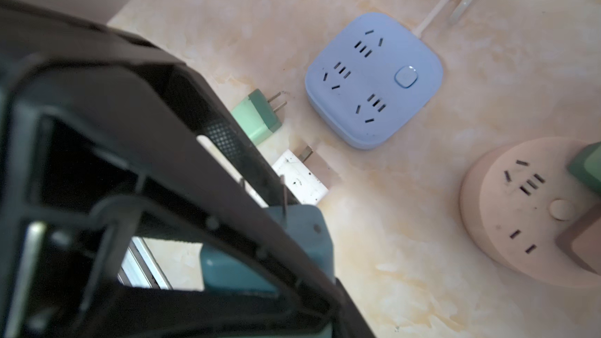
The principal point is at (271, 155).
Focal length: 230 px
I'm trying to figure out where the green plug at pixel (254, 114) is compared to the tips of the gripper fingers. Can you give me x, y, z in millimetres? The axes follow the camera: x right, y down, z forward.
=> [-17, -94, 139]
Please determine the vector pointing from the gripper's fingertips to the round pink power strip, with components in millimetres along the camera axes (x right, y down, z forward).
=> [189, -25, 79]
